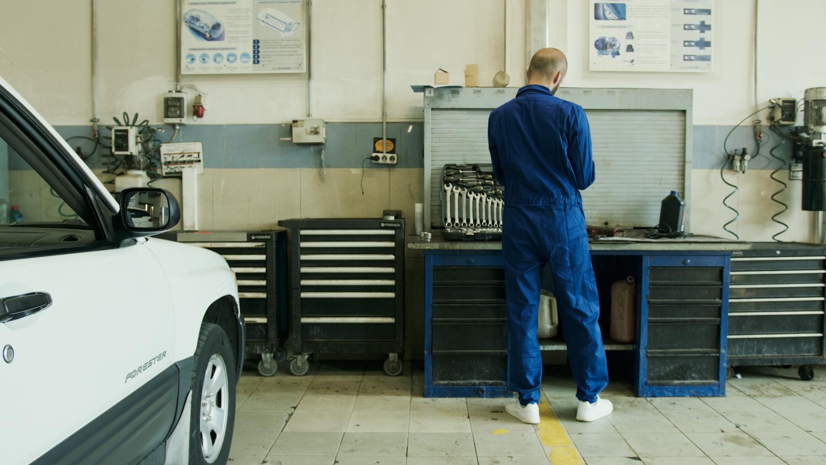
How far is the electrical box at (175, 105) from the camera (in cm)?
347.5
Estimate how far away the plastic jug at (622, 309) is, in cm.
289.8
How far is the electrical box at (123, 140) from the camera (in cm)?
346.1
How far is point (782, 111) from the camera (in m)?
3.469
